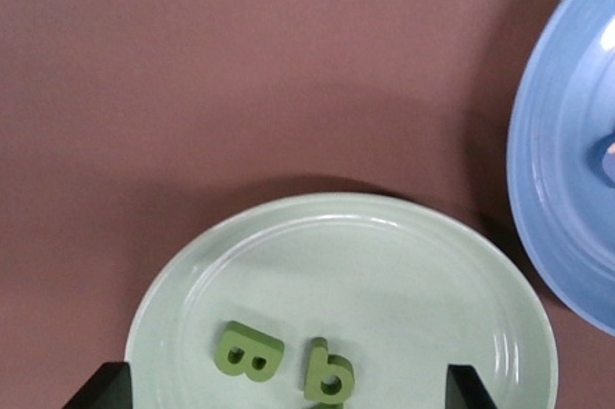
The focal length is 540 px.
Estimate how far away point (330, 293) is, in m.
0.26
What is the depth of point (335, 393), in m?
0.26
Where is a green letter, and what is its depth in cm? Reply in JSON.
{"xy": [249, 351], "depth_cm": 25.7}
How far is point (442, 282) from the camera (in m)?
0.25
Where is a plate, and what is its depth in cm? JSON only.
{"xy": [408, 296], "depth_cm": 25.4}
